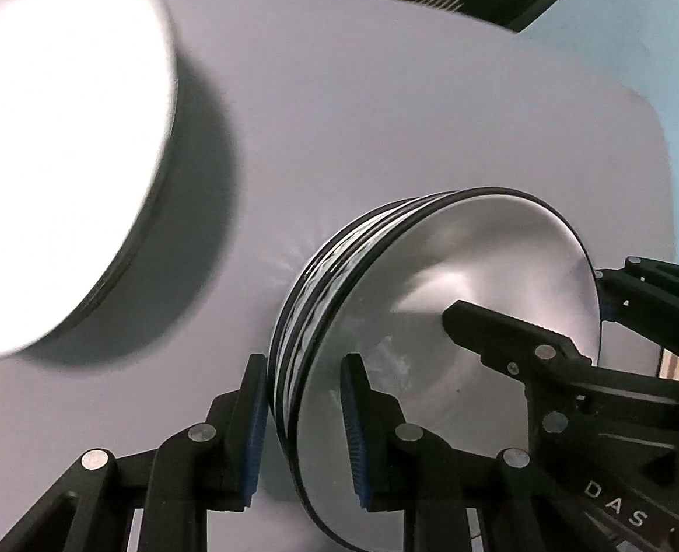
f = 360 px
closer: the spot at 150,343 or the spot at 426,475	the spot at 426,475
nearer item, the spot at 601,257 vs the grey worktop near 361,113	the grey worktop near 361,113
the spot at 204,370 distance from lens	5.6 inches
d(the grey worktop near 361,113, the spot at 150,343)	5.4 inches
